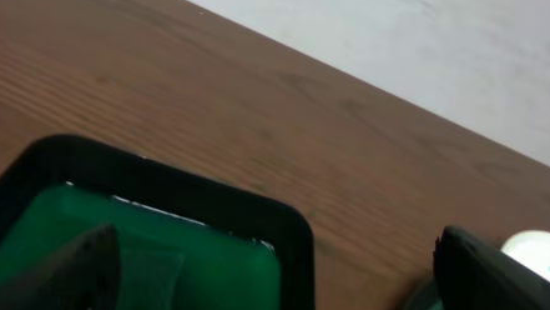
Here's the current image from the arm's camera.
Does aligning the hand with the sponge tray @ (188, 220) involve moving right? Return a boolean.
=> false
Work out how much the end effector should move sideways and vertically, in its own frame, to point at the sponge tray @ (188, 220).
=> Move the gripper 0.062m to the left and 0.128m down.
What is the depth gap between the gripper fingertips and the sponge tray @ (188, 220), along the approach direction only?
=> I'd say 0.148m.
